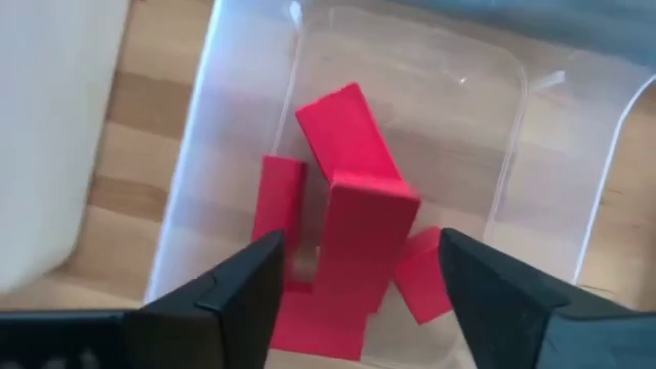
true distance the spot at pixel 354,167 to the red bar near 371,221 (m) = 0.035
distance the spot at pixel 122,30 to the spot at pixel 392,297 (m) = 0.199
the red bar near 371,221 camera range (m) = 0.113
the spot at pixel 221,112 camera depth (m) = 0.173
